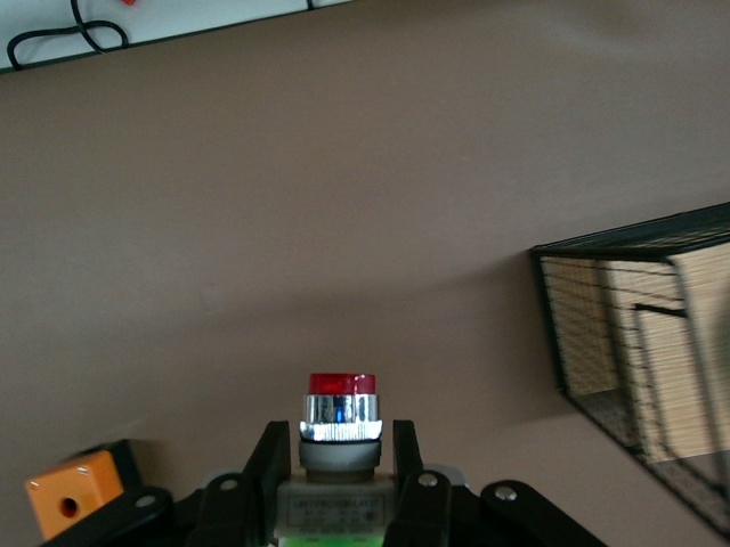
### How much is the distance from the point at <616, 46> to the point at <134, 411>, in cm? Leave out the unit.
65.0

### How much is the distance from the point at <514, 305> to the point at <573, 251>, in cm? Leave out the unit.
13.4

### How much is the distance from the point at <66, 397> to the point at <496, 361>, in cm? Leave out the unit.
49.3

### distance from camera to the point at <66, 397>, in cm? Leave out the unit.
51.2

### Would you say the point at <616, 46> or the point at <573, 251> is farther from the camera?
point at <616, 46>

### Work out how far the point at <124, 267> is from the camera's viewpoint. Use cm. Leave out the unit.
49.4

